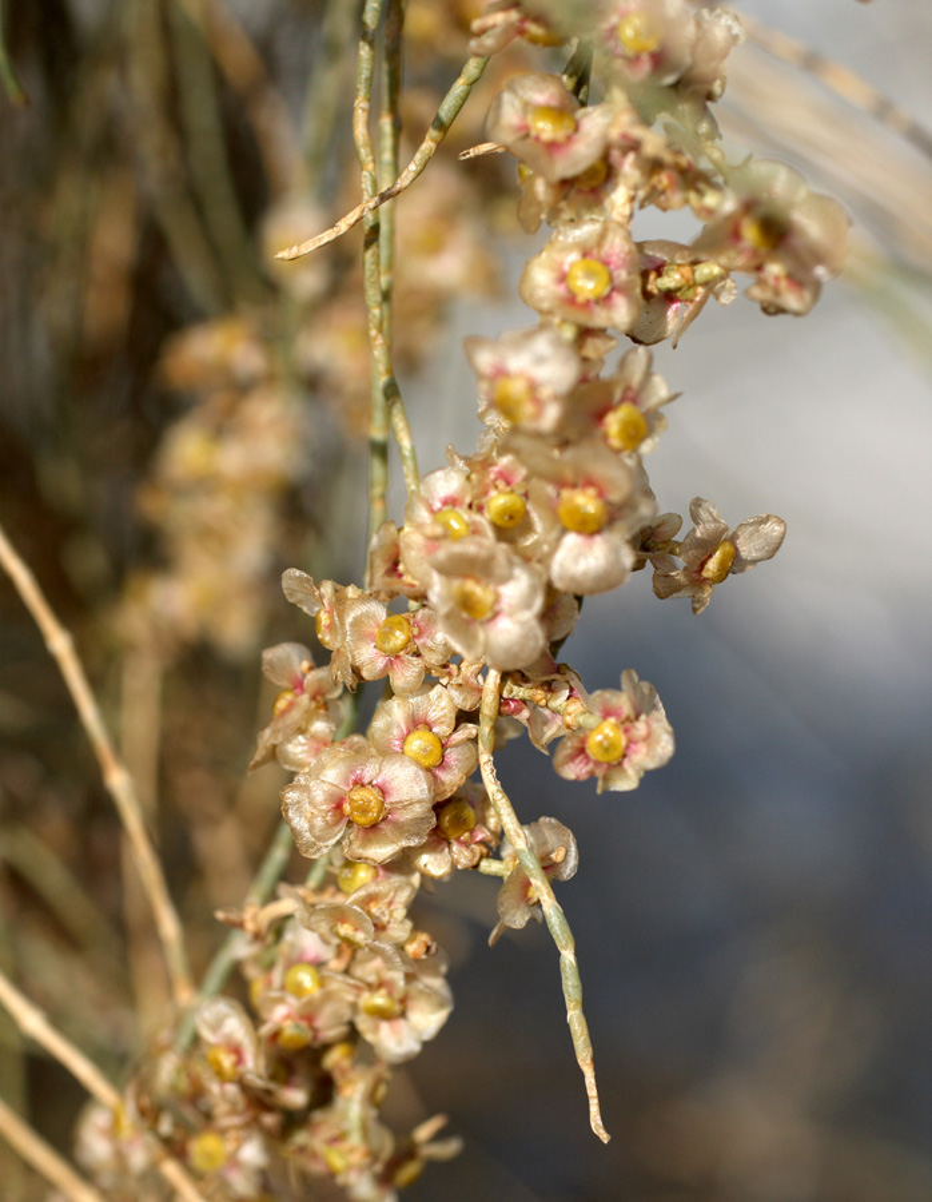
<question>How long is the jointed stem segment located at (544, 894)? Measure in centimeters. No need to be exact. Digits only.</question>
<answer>3</answer>
